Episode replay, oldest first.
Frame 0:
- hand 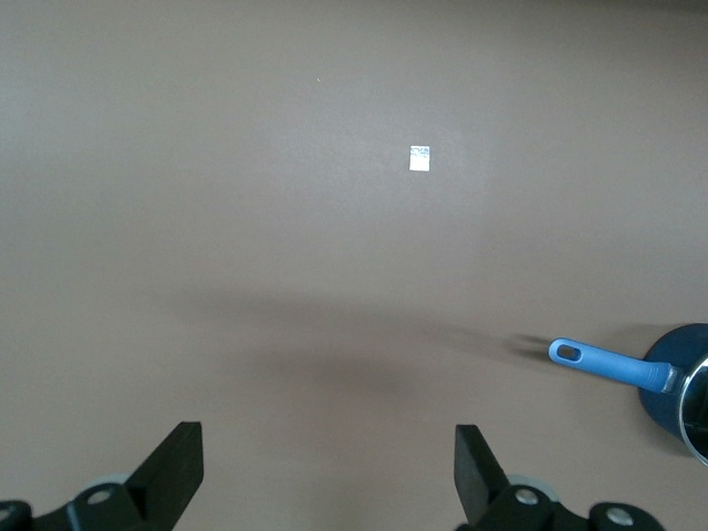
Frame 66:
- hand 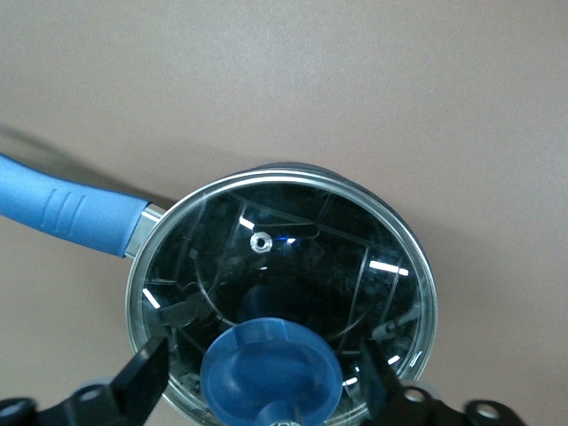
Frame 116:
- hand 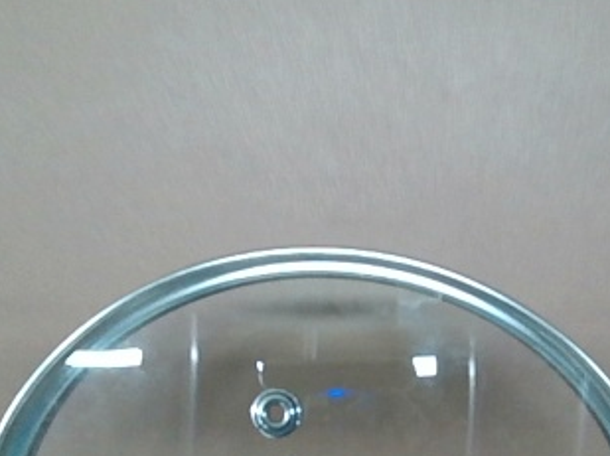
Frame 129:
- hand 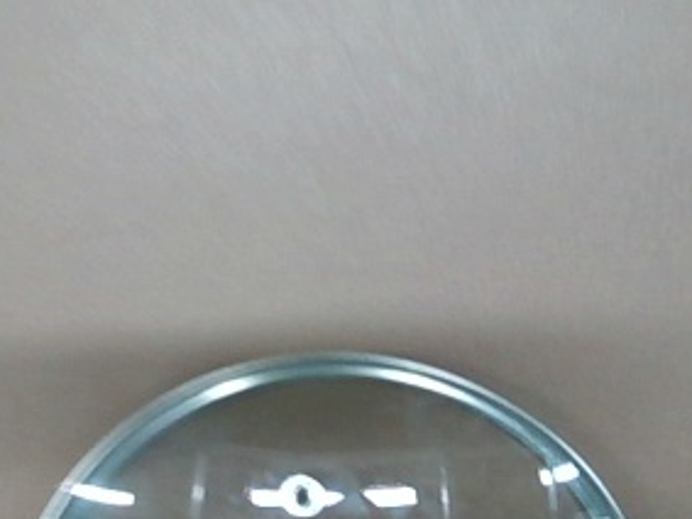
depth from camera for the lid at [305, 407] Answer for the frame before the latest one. 23.9 centimetres or so.
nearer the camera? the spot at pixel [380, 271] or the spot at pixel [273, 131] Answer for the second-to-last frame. The nearer one is the spot at pixel [380, 271].
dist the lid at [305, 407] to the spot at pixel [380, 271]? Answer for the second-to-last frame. Roughly 7.2 centimetres in a straight line.
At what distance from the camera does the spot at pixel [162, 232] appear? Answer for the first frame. Roughly 55.8 centimetres.
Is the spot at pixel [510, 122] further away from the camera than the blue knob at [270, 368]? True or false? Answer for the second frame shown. True.
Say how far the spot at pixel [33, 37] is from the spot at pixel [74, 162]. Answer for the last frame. 3.3 centimetres or so.
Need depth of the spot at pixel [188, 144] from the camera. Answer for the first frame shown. 54.3 centimetres from the camera.
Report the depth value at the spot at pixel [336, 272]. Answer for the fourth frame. About 24.1 centimetres.
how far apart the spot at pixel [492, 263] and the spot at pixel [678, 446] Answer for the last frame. 6.7 centimetres or so.
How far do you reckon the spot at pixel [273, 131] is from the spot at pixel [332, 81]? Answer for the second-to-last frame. Roughly 2.5 centimetres in a straight line.
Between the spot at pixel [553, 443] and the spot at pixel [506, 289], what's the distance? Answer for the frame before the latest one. Around 5.4 centimetres, point to point.
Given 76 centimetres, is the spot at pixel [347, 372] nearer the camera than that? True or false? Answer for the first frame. True.
